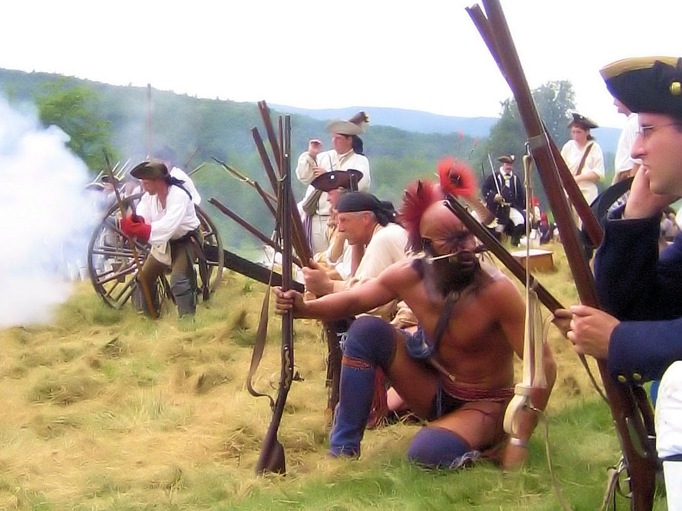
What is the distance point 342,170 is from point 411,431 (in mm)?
4209

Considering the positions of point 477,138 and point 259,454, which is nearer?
point 259,454

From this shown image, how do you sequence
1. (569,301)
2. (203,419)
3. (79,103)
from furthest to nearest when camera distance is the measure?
1. (79,103)
2. (569,301)
3. (203,419)

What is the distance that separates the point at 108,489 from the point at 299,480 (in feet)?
2.43

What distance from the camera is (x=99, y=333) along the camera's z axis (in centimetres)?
736

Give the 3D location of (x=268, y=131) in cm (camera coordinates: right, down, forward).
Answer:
(-27, -46, 352)

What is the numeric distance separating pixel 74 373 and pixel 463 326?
9.67 ft

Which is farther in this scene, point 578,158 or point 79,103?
point 79,103

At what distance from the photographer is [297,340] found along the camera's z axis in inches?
246

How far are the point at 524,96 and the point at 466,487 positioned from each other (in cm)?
146

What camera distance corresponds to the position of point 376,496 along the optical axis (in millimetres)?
3105

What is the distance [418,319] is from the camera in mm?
3610

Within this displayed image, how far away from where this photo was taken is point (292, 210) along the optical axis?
139 inches

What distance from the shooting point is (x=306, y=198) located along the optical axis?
8122mm

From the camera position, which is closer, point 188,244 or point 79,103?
point 188,244

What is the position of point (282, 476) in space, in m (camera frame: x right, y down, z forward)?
(-0.22, 0.83, 3.53)

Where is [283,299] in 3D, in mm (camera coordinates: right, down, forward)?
(-208, 159, 3422)

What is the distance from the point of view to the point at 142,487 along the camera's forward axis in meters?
3.53

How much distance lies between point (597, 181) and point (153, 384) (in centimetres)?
523

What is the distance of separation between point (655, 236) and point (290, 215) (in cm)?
161

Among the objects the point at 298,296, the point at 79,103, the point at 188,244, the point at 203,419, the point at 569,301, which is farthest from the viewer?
the point at 79,103

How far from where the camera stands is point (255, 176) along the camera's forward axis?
56.8 ft

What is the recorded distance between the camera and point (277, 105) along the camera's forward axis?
24845mm
